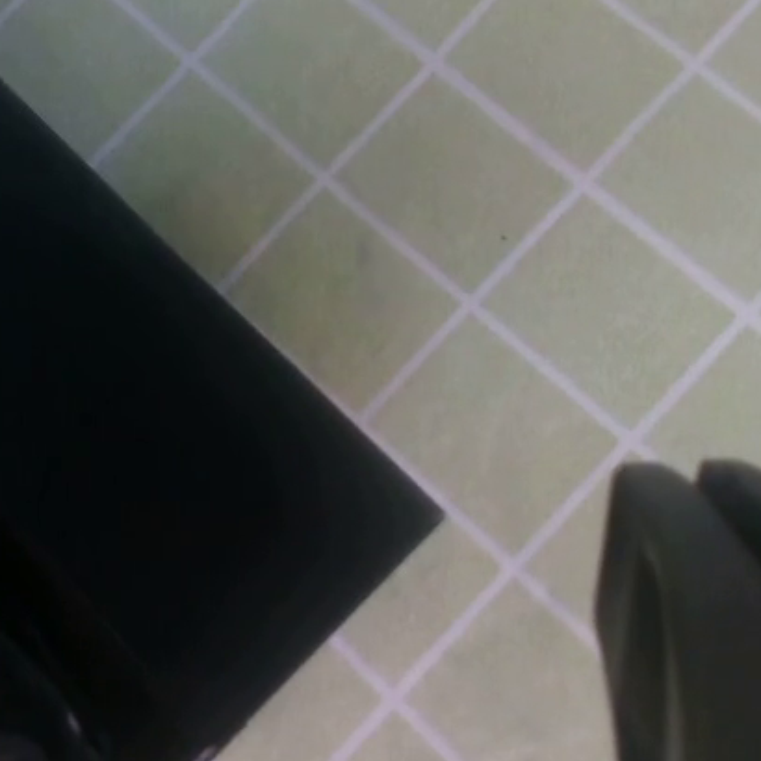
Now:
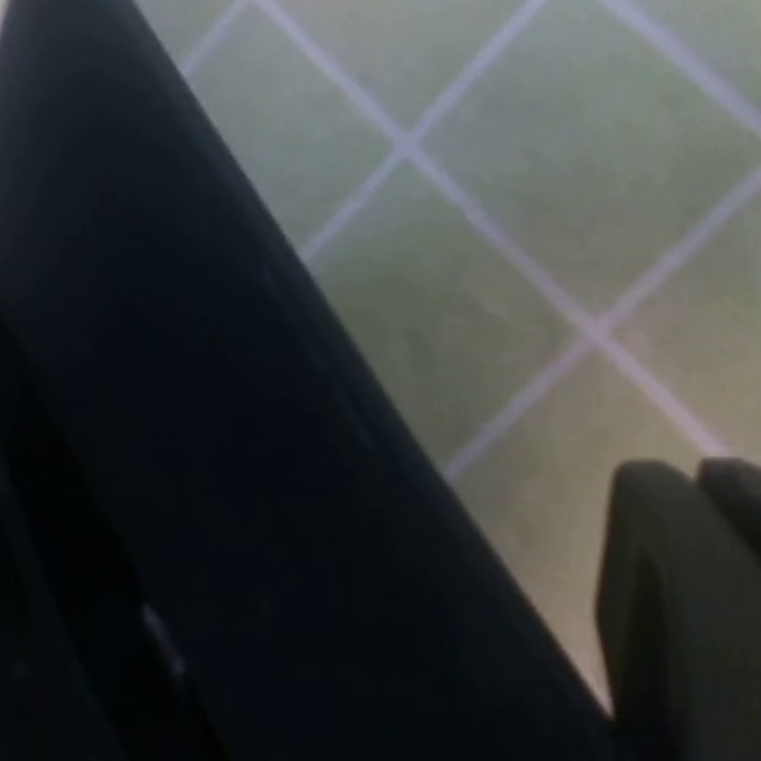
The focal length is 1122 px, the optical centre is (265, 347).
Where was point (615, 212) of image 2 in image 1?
[223, 215]
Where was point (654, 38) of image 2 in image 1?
[241, 108]
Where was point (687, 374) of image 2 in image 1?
[272, 313]
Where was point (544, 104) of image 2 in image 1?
[175, 147]
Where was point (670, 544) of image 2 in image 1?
on the gripper
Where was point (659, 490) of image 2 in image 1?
on the gripper
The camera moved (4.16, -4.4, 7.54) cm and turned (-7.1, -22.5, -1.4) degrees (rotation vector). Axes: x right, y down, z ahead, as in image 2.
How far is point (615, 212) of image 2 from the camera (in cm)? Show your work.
In image 1: (223, 215)
Lens distortion: small
With the camera's turn undone = (223, 215) rotated by (7.1, 22.5, 1.4) degrees = (692, 60)
Shift in y = 60 - 212 = -152 px
Pixels from centre = 60 - 347 = -287 px
Depth = (focal length * move down - pixels from centre * move ahead) / shift = (1122 * (-4.4) - (-287) * 7.54) / (-152) = (-4936.8 - (-2163.98)) / (-152) = -2772.82 / (-152) = 18.2 cm
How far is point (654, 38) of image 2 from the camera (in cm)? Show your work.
In image 1: (241, 108)
Lens distortion: small
With the camera's turn undone = (241, 108) rotated by (7.1, 22.5, 1.4) degrees = (719, -63)
Shift in y = -63 - 38 = -101 px
Pixels from centre = -63 - 347 = -410 px
Depth = (focal length * move down - pixels from centre * move ahead) / shift = (1122 * (-4.4) - (-410) * 7.54) / (-101) = (-4936.8 - (-3091.4)) / (-101) = -1845.4 / (-101) = 18.3 cm
